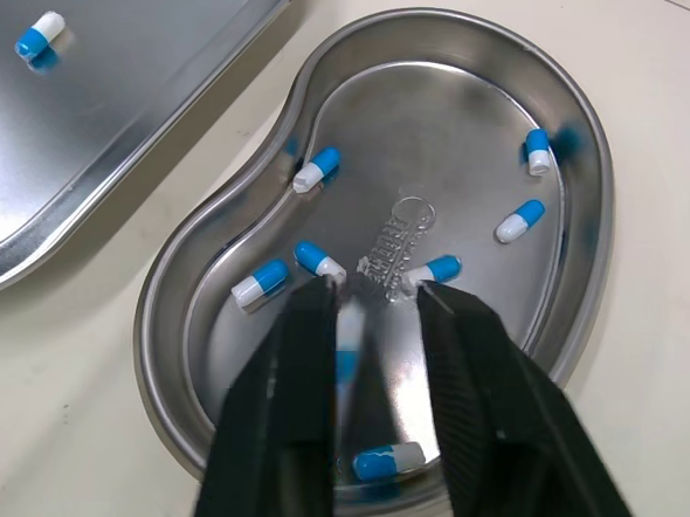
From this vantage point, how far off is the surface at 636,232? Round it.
16 cm
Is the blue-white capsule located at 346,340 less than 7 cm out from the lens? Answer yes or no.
No
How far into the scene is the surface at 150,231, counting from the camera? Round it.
15 cm
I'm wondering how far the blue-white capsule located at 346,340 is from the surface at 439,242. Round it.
5 cm
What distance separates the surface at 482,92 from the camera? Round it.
18 cm
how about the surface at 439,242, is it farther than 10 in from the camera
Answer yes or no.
No
